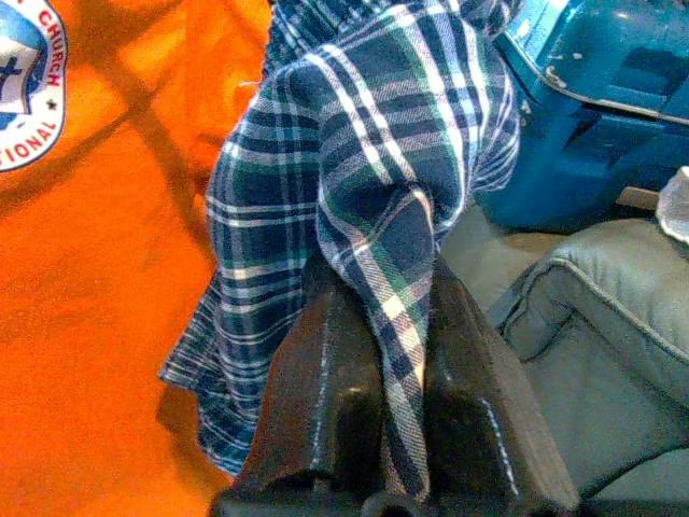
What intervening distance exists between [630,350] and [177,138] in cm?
43.8

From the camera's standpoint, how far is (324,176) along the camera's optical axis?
3.05 inches

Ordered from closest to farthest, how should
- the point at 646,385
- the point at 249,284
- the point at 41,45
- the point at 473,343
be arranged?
the point at 473,343
the point at 249,284
the point at 41,45
the point at 646,385

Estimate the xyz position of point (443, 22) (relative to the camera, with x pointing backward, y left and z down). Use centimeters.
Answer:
(-7.9, -1.8, -4.2)

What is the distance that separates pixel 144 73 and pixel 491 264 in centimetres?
51.9

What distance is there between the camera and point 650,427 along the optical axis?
15.74 inches

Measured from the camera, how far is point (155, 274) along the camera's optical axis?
269 millimetres

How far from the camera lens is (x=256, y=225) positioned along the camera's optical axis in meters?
0.106

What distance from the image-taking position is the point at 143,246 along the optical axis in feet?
0.842

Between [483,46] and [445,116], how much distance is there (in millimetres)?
19

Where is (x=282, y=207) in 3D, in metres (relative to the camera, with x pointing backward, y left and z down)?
(-0.105, 0.015, -0.011)

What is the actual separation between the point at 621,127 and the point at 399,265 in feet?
1.707

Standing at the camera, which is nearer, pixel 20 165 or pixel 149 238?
pixel 20 165

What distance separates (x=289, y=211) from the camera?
0.106 meters

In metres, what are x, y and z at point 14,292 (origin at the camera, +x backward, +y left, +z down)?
(-0.215, 0.164, 0.019)

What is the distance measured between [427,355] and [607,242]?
1.572 ft

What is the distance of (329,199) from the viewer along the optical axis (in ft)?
0.248

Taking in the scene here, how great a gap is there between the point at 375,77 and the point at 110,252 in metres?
0.216

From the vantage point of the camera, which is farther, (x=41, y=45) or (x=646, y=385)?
(x=646, y=385)

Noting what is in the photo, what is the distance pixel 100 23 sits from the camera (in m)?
0.193

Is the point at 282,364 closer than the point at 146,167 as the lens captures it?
Yes

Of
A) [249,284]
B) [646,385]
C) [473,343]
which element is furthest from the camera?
[646,385]

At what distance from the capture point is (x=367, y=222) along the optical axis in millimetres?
73
